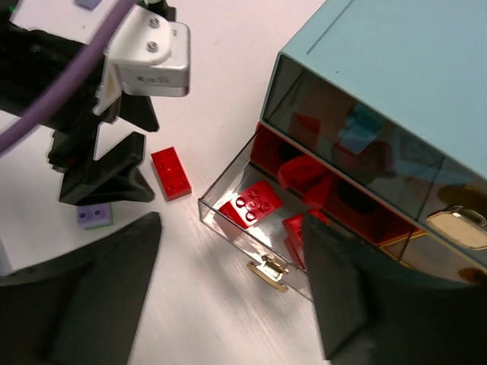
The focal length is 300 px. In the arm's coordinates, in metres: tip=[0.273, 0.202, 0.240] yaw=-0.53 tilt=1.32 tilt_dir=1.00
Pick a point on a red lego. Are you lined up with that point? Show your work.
Red lego: pixel (175, 182)
Where the gripper would land if lowered straight down: (212, 280)
Offset right in the image ≈ -0.052 m
Offset up in the image ≈ 0.113 m
Image right, in the arm's axes = (cos(yaw), sin(yaw)) = (cos(-0.53), sin(-0.53)) = (0.863, -0.506)
Image up, in the arm's axes = (-sin(yaw), cos(yaw)) = (0.506, 0.863)
Move = offset right * image right + offset up * image up = -0.052 * (0.863, -0.506) + 0.113 * (0.506, 0.863) = (0.012, 0.124) m
Goal = tip + move = (0.273, 0.202) + (0.012, 0.124) = (0.285, 0.326) m
Length of the move = sqrt(0.012^2 + 0.124^2) = 0.125 m
Lined up (within 0.02 m)? 0.125 >= 0.02, so no
